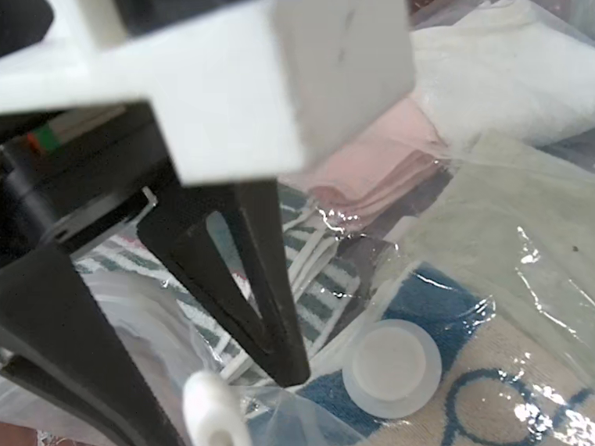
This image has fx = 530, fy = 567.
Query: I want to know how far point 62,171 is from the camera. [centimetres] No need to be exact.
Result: 13
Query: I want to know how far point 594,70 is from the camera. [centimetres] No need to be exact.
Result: 46
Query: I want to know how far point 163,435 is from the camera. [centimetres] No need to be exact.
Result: 14
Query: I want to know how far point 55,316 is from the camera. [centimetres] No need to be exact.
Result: 12
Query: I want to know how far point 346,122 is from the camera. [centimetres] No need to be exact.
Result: 7
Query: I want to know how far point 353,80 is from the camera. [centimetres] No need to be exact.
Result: 8
